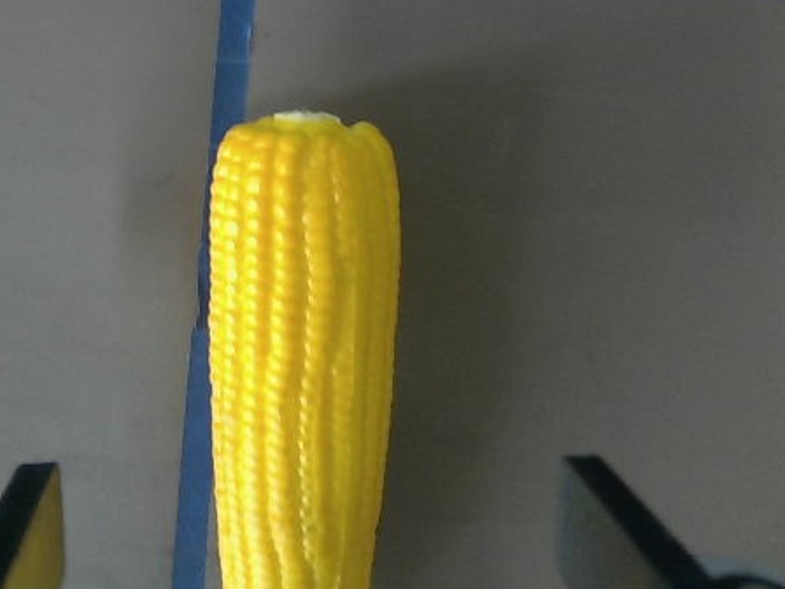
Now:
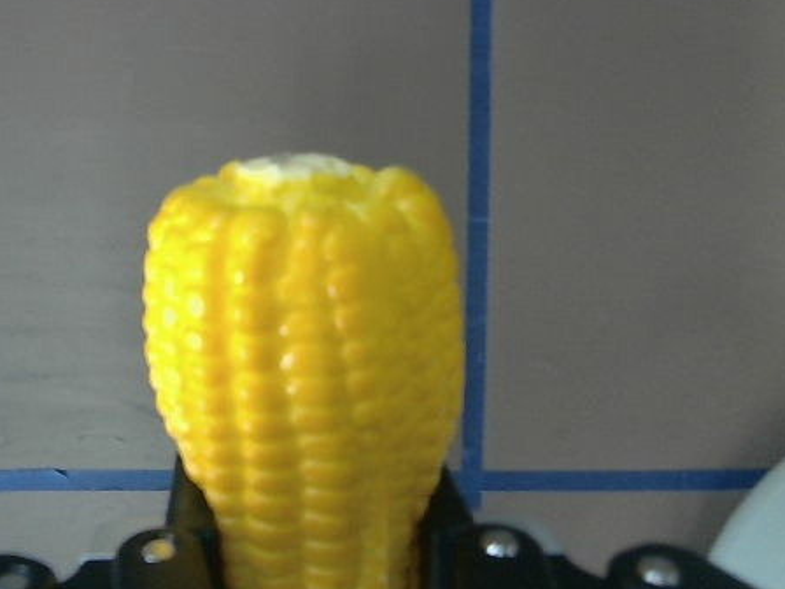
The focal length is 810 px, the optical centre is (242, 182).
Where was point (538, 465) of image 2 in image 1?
out of view
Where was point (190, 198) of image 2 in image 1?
moved
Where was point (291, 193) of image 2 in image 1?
moved
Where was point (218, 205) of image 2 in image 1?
moved
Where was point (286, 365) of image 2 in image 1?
moved
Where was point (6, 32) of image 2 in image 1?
[323, 45]
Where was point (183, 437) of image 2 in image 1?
moved
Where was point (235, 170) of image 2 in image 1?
moved
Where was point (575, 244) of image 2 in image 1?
out of view
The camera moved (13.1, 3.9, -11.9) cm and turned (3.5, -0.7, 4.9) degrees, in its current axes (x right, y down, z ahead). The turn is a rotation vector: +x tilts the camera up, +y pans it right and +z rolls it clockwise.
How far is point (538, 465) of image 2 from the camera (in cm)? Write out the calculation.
Match in image 1: out of view, so can't triangulate
Estimated depth ≈ 37.5 cm
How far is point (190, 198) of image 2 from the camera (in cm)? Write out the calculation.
Match in image 1: it moved, so can't triangulate
Estimated depth ≈ 13.1 cm
